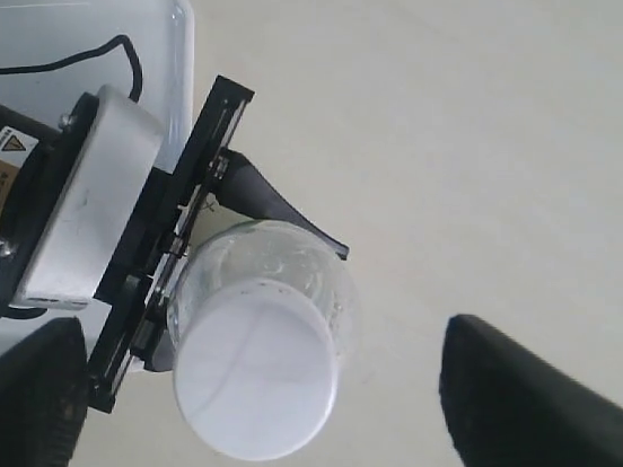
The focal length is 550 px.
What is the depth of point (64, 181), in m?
0.171
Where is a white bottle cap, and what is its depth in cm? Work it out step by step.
Pixel: (255, 370)
Edge pixels: (209, 445), (307, 298)
Size in pixels = √((307 - 209)² + (445 - 298)²) = 177 px
True size ≈ 4.0 cm
Distance = focal length · true size / size in pixels = 550 · 4.0 / 177 = 12.4 cm
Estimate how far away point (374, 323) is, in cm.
34.9
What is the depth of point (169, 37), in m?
0.380
